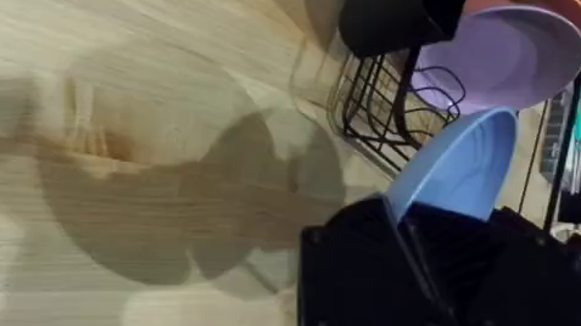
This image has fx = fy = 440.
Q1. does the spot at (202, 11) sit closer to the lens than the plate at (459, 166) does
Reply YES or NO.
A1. NO

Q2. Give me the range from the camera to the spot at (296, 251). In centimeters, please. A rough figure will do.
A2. The depth is 43 centimeters.

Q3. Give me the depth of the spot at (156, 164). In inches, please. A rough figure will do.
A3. Close to 13 inches.

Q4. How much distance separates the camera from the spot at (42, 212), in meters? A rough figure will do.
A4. About 0.28 meters from the camera.

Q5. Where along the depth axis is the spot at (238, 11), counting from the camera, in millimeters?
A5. 382 millimeters, roughly.

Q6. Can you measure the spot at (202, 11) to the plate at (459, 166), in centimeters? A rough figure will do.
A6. About 24 centimeters.

